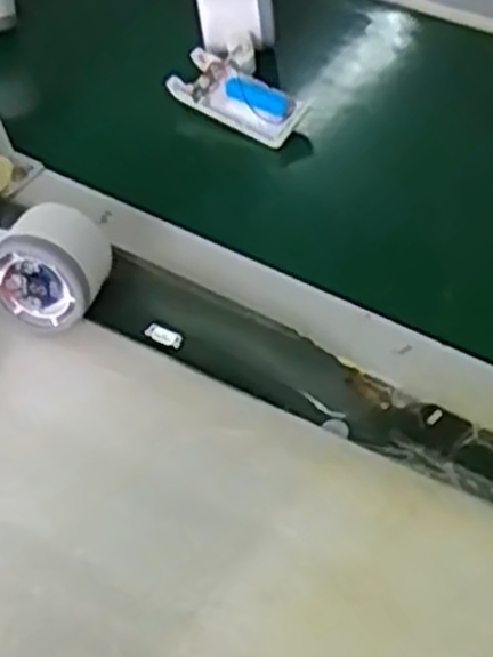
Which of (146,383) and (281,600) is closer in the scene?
(281,600)

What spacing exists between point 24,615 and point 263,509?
12.7cm

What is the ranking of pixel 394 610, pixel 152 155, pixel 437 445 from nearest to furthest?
pixel 394 610, pixel 437 445, pixel 152 155

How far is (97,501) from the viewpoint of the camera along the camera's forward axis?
45.7 centimetres

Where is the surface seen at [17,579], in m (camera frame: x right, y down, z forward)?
(-0.113, 0.125, 0.433)

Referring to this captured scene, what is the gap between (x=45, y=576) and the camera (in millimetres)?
432

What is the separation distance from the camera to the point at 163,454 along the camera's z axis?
47.1 cm

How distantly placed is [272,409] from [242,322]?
6.0cm

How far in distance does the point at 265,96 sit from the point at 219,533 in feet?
1.131

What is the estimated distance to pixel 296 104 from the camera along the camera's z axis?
65.8 centimetres

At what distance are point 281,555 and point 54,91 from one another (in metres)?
0.530

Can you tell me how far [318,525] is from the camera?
0.429 meters

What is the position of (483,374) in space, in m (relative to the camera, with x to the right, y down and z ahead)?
(0.132, 0.026, 0.490)

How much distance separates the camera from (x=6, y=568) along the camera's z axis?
43.8 cm

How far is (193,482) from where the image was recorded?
45.7 centimetres

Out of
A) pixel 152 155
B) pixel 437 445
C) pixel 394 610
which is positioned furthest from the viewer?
pixel 152 155

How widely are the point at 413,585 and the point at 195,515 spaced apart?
0.387 ft

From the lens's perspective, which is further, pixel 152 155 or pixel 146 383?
pixel 152 155

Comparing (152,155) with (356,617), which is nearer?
(356,617)

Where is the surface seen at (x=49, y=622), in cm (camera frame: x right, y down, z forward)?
(-9.4, 14.0, 41.3)

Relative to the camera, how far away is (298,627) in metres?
0.388

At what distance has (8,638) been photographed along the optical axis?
412 mm

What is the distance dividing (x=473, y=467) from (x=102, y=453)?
19.6 cm
